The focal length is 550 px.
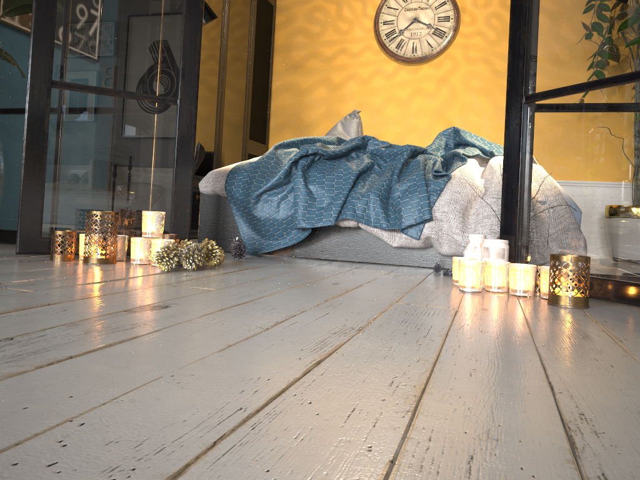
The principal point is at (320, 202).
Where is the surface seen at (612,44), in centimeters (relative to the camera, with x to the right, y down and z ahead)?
(87, -47, 165)

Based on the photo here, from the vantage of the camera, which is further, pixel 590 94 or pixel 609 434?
pixel 590 94

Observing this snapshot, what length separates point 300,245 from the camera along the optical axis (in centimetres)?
272

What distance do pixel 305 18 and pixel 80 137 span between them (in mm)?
3359

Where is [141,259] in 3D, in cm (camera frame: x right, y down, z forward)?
(-64, 20, 198)

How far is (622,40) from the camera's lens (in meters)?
1.62

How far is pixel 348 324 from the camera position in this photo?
1.10 metres

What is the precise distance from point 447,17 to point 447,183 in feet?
8.87

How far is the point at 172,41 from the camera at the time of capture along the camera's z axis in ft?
7.59

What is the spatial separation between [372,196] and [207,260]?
873 mm

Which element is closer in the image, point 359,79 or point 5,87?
point 5,87

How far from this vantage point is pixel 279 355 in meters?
0.83

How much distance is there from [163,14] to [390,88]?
2.83 meters

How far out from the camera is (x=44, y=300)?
46.6 inches

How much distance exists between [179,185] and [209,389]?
1751 mm

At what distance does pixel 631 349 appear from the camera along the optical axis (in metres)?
1.01

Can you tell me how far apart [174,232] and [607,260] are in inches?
63.2

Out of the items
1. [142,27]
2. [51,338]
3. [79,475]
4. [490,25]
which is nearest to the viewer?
[79,475]

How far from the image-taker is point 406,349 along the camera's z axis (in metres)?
0.92

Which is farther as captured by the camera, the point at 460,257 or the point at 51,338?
the point at 460,257

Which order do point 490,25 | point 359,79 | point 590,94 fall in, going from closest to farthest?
point 590,94 < point 490,25 < point 359,79

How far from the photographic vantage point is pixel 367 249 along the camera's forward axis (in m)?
2.63

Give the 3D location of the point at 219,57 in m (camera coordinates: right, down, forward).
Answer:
(-0.75, -1.08, 4.15)
